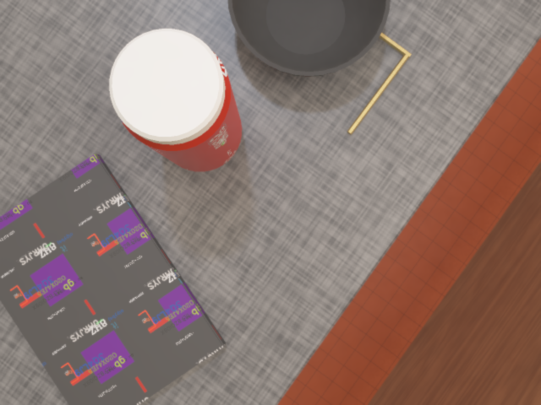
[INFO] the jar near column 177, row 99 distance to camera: 27.5 centimeters
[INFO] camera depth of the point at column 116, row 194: 40.6 centimeters
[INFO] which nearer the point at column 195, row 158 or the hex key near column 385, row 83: The point at column 195, row 158
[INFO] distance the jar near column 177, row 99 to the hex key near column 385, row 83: 19.9 centimeters
